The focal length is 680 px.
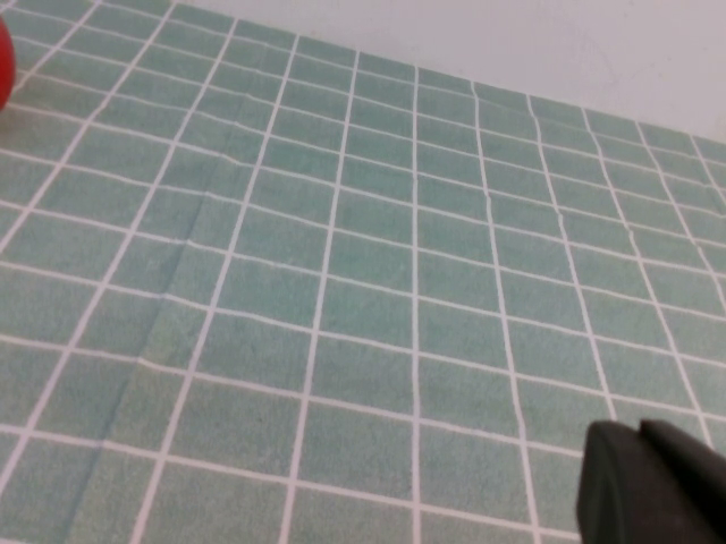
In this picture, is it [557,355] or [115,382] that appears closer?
[115,382]

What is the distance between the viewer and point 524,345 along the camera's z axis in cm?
35.3

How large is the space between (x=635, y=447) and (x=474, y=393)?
0.727 ft

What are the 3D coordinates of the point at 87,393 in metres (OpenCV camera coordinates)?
(-0.103, 0.044, 0.267)

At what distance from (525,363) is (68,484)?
214 mm

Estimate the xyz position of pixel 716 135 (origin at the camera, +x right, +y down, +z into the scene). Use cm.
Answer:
(30.7, -12.3, 58.6)

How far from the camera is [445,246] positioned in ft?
1.302

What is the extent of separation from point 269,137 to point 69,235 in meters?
0.150

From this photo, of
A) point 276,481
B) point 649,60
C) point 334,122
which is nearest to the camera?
point 276,481

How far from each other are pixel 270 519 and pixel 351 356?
90mm

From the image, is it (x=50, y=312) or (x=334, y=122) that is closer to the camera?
(x=50, y=312)

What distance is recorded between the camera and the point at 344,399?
29.8 cm

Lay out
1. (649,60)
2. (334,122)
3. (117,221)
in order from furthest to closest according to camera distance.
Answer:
(649,60) → (334,122) → (117,221)

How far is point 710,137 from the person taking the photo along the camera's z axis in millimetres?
589

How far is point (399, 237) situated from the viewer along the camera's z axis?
393 mm

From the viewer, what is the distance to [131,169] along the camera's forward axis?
0.377 meters

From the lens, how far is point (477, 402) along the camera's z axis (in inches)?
12.47

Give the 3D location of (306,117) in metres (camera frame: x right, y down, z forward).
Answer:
(-0.032, -0.110, 0.462)

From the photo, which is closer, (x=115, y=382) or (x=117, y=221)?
(x=115, y=382)

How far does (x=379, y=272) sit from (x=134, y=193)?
0.447 ft

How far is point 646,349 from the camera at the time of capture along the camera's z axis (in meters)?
0.374

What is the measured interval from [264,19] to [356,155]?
0.557ft

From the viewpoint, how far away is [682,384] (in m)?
0.362
